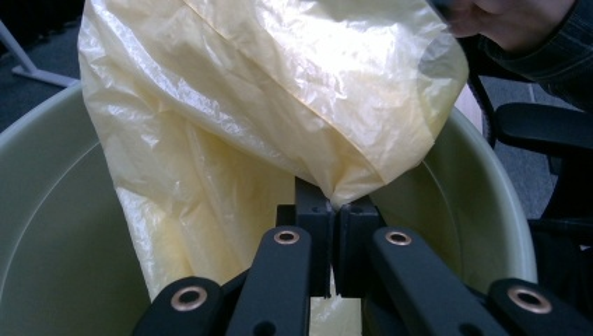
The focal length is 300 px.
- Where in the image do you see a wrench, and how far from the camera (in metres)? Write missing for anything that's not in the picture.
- missing
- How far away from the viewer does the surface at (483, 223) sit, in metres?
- 0.118 meters.
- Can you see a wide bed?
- No.
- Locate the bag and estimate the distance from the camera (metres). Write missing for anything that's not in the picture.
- (266, 105), 0.088 meters
